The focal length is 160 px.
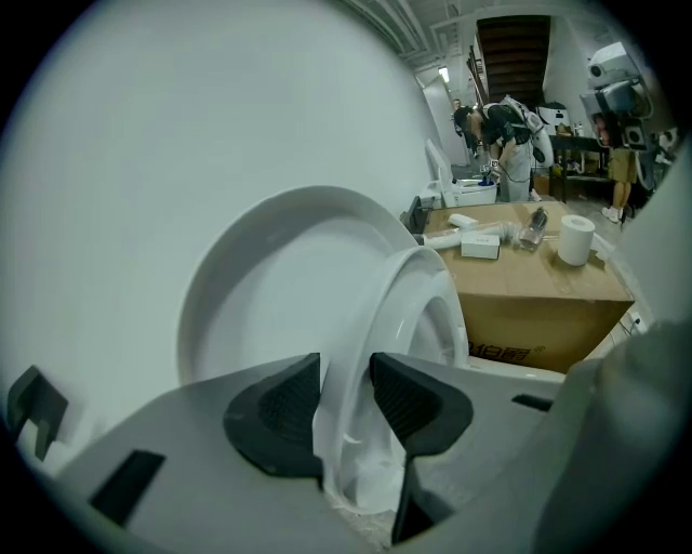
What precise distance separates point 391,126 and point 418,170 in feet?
1.470

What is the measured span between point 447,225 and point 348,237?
60.5 centimetres

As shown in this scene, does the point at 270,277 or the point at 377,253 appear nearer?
the point at 270,277

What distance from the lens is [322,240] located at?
16.3 centimetres

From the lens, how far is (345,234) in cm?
18.7

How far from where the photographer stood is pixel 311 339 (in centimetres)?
14.3

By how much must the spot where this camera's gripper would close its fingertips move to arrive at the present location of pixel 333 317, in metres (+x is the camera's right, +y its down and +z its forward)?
(-0.023, -0.011, 0.054)

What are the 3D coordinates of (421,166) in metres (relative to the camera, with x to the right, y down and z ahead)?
(0.619, -0.944, 1.179)

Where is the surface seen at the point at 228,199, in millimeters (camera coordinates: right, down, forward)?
(-231, -148, 256)

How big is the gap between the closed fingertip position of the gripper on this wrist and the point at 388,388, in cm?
3.6

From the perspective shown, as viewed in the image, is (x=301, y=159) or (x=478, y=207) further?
(x=478, y=207)

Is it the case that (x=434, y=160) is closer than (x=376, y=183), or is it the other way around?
(x=376, y=183)

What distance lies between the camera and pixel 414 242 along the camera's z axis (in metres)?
0.246

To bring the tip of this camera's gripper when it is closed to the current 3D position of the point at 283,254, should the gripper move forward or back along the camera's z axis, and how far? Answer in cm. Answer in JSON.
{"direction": "forward", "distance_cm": 2.2}

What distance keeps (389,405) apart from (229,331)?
0.111m

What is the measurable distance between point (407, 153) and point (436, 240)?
863 millimetres

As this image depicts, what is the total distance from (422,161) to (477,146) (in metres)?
2.895

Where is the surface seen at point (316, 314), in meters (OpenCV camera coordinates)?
(-0.031, 0.036, 0.150)

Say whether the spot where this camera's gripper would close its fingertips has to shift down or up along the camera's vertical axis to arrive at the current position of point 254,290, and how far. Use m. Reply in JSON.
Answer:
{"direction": "up", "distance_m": 0.043}

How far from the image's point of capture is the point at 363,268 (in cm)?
20.5

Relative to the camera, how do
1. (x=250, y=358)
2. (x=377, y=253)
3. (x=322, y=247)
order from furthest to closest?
1. (x=377, y=253)
2. (x=322, y=247)
3. (x=250, y=358)

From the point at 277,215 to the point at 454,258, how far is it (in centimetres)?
51.1

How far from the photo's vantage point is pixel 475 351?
41.4 cm

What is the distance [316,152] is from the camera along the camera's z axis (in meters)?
0.405

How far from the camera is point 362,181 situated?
0.570 metres

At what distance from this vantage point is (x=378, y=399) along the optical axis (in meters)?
0.087

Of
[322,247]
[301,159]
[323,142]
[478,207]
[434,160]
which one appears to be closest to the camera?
[322,247]
